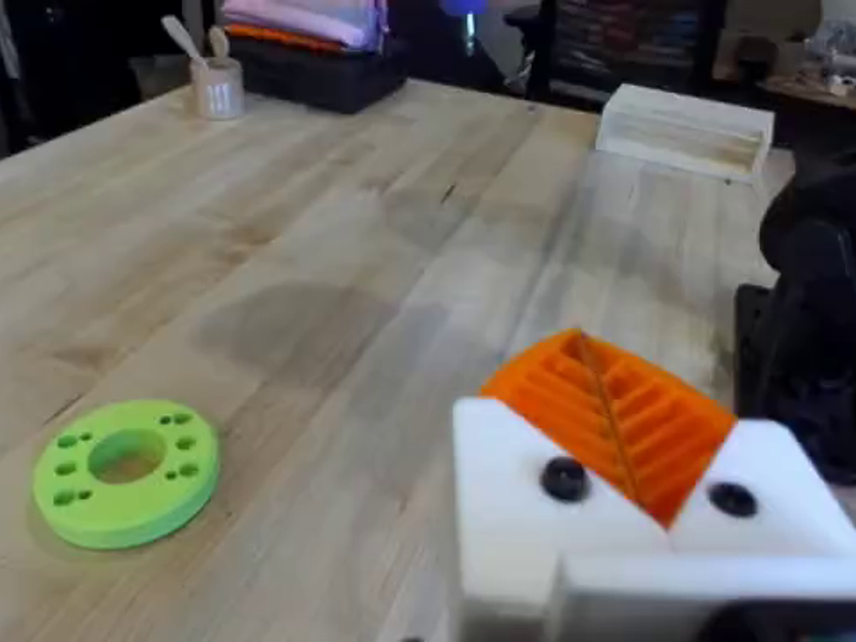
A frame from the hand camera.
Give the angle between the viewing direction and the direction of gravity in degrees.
54
